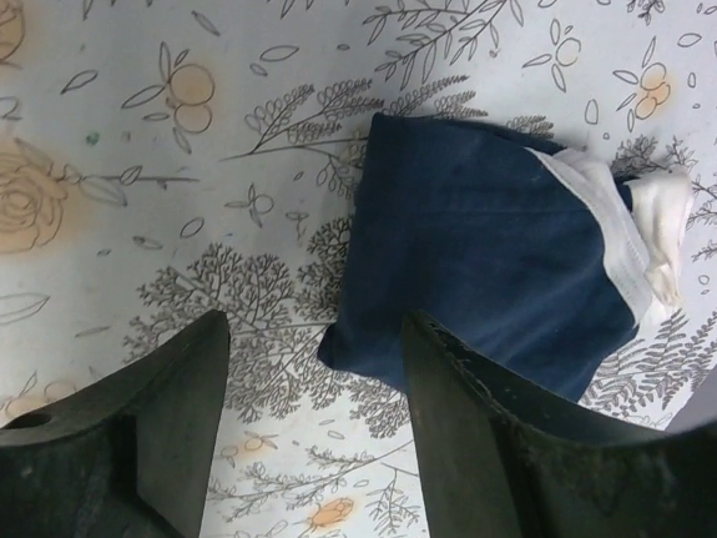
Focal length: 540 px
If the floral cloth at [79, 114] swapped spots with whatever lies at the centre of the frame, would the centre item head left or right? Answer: left
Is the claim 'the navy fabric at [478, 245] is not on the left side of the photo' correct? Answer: yes
